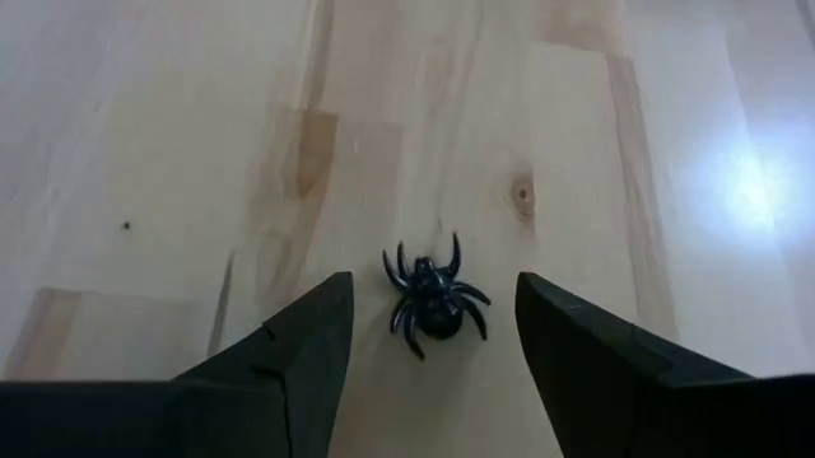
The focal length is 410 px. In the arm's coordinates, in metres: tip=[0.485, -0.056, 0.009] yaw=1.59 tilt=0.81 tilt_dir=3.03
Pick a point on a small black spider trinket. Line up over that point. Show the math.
Small black spider trinket: pixel (433, 305)
Spot straight below the gripper: (440, 299)
Offset right in the picture: about -0.002 m
Offset up in the picture: about -0.002 m
Picture right, in the arm's axes = (cos(yaw), sin(yaw)) = (cos(1.59), sin(1.59)) = (-0.019, 1.000)
Picture up, in the arm's axes = (-sin(yaw), cos(yaw)) = (-1.000, -0.019)
Move = offset right * picture right + offset up * picture up = -0.002 * (-0.019, 1.000) + (-0.002) * (-1.000, -0.019) = (0.002, -0.002) m
Goal = tip + move = (0.485, -0.056) + (0.002, -0.002) = (0.487, -0.058) m
Length of the move = sqrt(0.002^2 + (-0.002)^2) = 0.003 m
Lined up before the move (within 0.02 m)? 0.003 < 0.02, so yes
